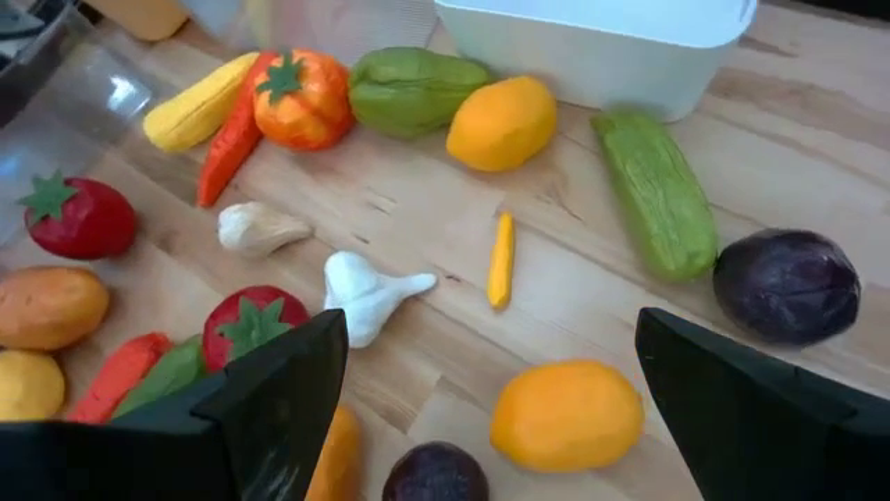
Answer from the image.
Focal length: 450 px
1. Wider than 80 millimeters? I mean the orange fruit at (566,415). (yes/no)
No.
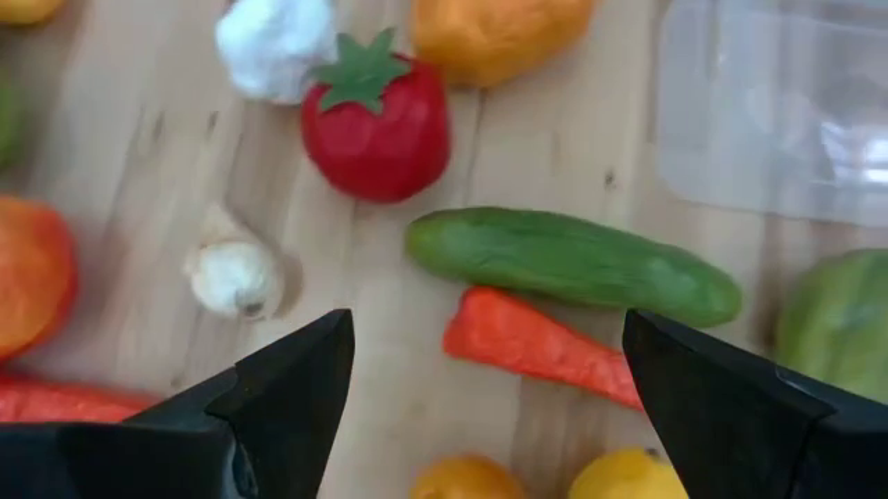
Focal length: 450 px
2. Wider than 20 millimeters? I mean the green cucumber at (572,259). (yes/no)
Yes.
